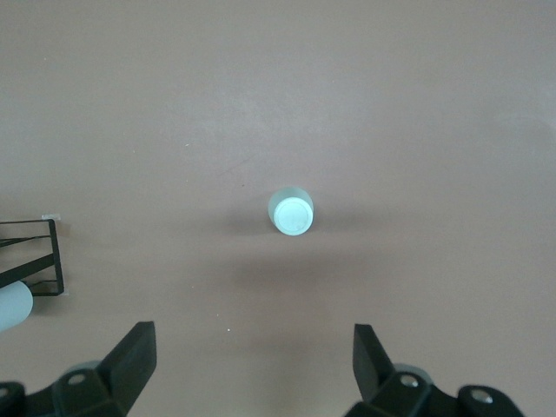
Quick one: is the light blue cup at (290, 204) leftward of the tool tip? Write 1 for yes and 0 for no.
0
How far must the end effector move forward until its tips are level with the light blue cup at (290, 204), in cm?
32
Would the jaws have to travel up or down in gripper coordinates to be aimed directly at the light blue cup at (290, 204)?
up
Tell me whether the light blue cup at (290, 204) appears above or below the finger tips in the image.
above
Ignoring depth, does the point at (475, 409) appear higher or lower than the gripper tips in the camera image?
lower
